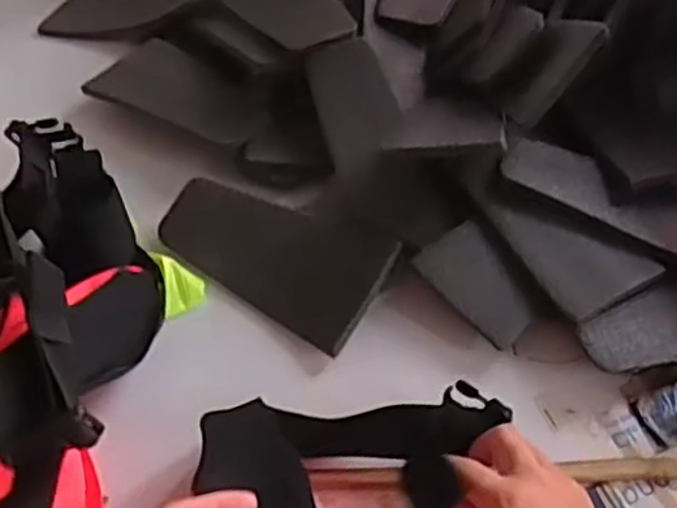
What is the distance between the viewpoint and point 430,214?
2.068 feet

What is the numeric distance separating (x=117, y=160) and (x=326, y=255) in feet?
0.830

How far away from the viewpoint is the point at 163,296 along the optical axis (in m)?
0.653

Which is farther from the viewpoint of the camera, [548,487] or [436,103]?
[436,103]

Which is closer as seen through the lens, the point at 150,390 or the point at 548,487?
the point at 548,487

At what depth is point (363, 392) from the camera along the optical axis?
1.920 ft

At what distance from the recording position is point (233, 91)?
0.774 meters

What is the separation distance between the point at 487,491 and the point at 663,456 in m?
0.158

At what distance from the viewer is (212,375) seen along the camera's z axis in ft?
1.984

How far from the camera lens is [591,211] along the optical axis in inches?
24.07

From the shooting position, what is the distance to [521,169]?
2.092 feet

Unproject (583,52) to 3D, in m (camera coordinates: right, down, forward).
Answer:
(0.186, -0.153, 0.577)

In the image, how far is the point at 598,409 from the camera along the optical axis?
0.555m

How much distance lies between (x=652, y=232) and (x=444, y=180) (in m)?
0.176

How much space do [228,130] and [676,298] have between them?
434mm

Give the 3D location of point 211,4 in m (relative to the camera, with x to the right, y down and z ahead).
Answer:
(-0.133, -0.266, 0.872)

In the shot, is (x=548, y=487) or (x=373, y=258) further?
(x=373, y=258)

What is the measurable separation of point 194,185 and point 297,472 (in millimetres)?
318

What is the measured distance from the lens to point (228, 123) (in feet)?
2.502

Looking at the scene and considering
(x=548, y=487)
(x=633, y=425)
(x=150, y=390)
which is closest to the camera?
(x=548, y=487)

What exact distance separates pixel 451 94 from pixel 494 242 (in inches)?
7.33

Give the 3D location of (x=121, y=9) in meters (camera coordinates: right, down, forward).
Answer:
(-0.264, -0.302, 1.026)

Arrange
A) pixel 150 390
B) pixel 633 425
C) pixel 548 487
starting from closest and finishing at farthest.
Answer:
pixel 548 487
pixel 633 425
pixel 150 390
